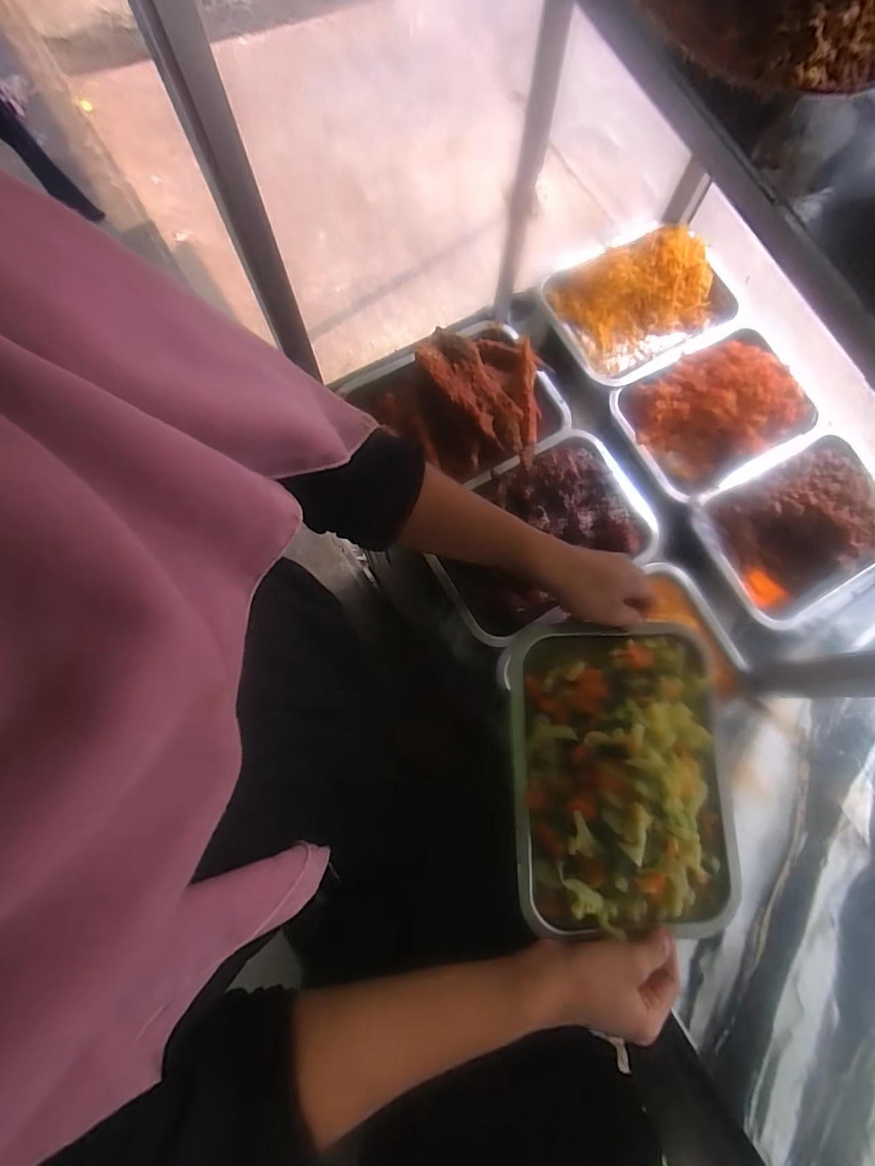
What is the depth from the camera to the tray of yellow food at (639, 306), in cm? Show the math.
Edge pixels: (562, 337), (708, 254)
Physical span across the line of sight ≈ 22.4 cm
Apparent span = √((708 − 562)² + (337 − 254)²) = 168 px
Focal length ≈ 510 px
Depth = focal length × physical span / apparent span = 510 × 22.4 / 168 = 68.0 cm
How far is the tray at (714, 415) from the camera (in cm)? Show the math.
Edge pixels: (641, 456), (786, 365)
Physical span across the line of sight ≈ 21.5 cm
Apparent span = √((786 − 641)² + (456 − 365)²) = 171 px
Depth = focal length × physical span / apparent span = 510 × 21.5 / 171 = 64.1 cm
